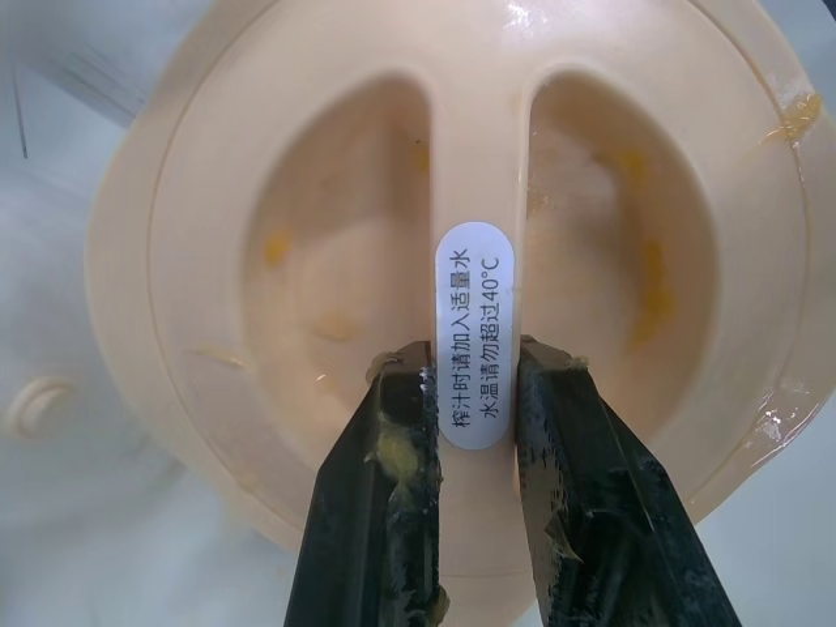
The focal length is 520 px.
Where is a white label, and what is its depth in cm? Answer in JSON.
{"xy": [477, 328], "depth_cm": 8.7}
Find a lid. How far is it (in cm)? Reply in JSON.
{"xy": [263, 171], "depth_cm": 9.2}
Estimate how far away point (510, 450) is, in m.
0.09
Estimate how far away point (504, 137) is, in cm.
8.4
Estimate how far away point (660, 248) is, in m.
0.11
